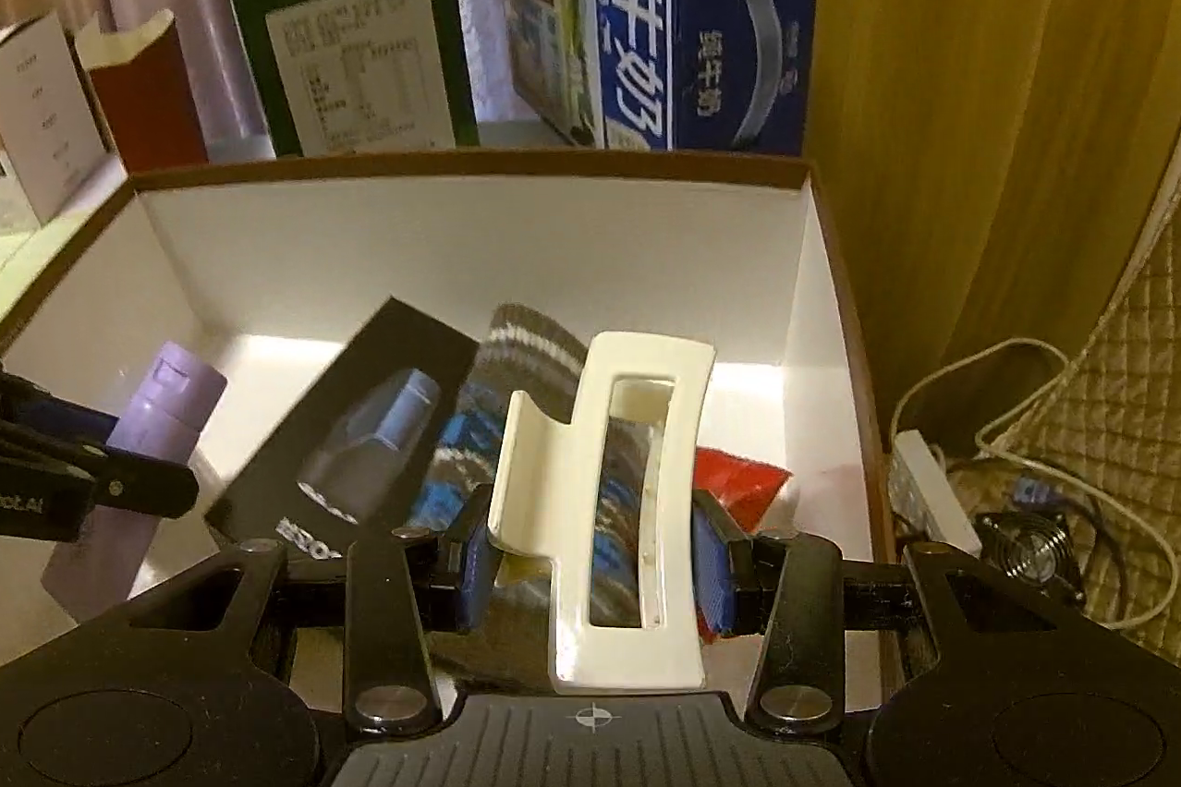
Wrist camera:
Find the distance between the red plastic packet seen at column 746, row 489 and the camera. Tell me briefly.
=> The red plastic packet seen at column 746, row 489 sits about 25.0 cm away.
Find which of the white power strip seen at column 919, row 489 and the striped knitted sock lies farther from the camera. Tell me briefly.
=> The white power strip.
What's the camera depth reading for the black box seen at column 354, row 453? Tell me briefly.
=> Roughly 24.4 cm from the viewpoint.
